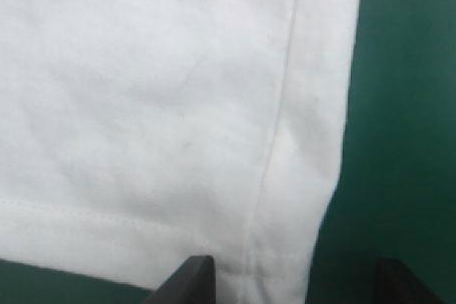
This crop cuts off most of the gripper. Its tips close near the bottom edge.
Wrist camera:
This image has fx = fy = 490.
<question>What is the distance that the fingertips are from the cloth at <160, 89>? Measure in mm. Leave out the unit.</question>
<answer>60</answer>
